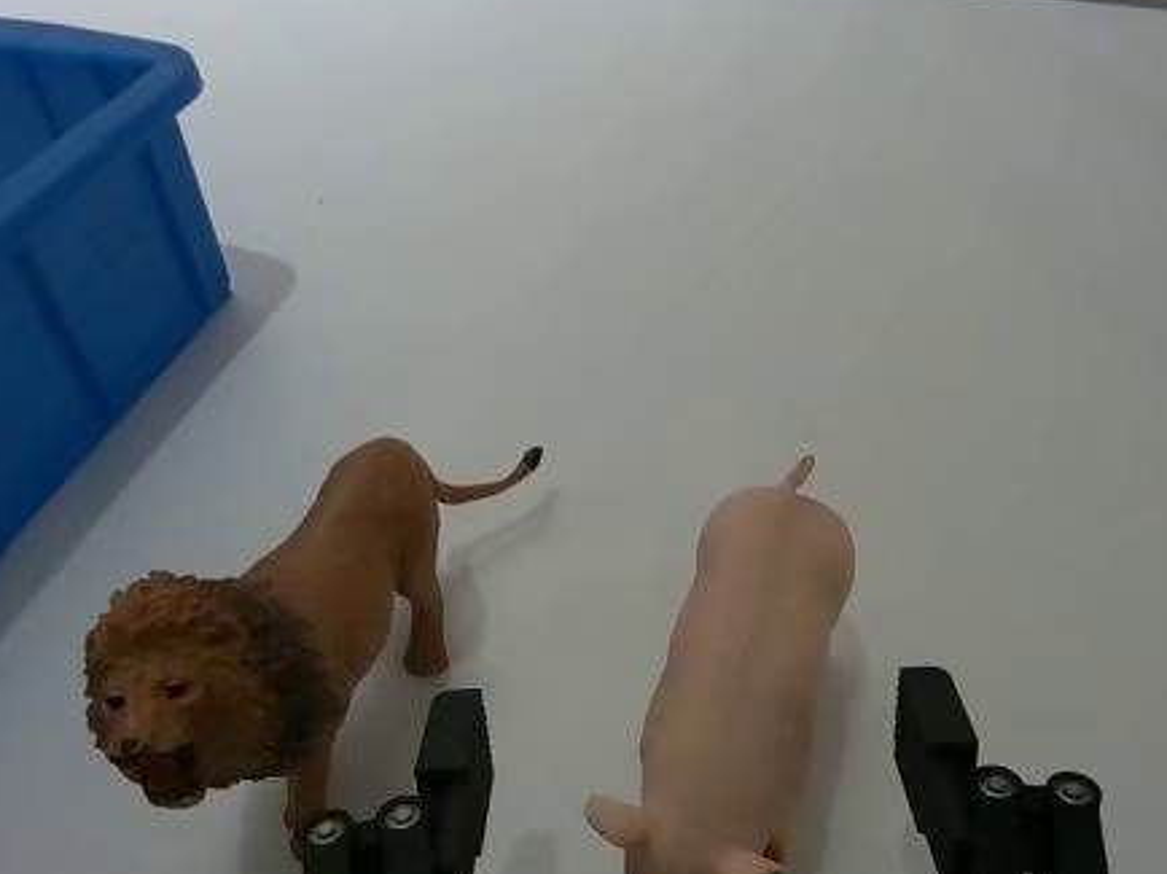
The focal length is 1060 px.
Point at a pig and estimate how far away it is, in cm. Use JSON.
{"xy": [730, 730], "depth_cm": 16.6}
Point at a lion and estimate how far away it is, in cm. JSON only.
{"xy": [221, 681], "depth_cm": 14.9}
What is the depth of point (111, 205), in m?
0.26
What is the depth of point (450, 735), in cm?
15.7
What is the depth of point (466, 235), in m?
0.34
